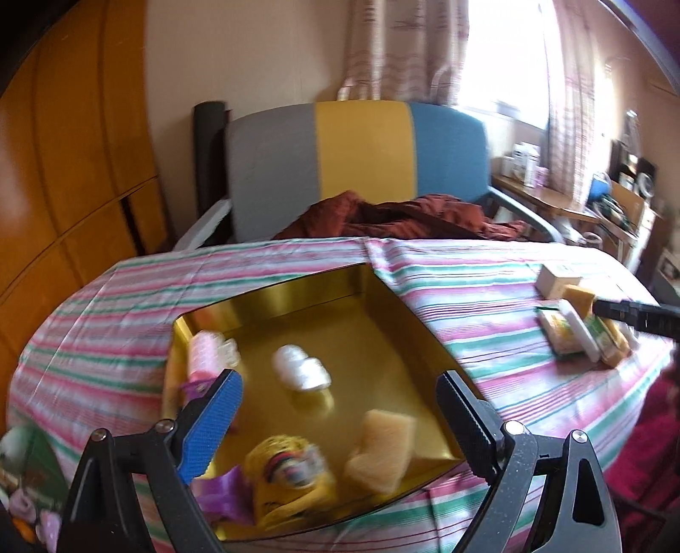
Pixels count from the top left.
Can you tell how far the surface at x=208, y=108 is from the camera? Tell me briefly.

In this image, the depth of the surface at x=208, y=108 is roughly 816 mm.

Can you tell how far the surface at x=382, y=450 is from the camera? Tell me briefly.

In this image, the depth of the surface at x=382, y=450 is roughly 146 mm.

Can you tell how far the surface at x=318, y=289 is from the camera? Tell me briefly.

In this image, the depth of the surface at x=318, y=289 is roughly 362 mm.

Can you tell how far the surface at x=463, y=127 is from the camera? Tell me briefly.

In this image, the depth of the surface at x=463, y=127 is roughly 858 mm.

Can you tell how far the surface at x=515, y=401 is from the camera? Tell me briefly.

In this image, the depth of the surface at x=515, y=401 is roughly 226 mm.

Can you tell how far the surface at x=341, y=341 is from the camera? Tell me briefly.

In this image, the depth of the surface at x=341, y=341 is roughly 323 mm.

How far into the scene is the surface at x=431, y=234, counting from the camera? Tell me briefly.

The surface at x=431, y=234 appears at a camera distance of 612 mm.

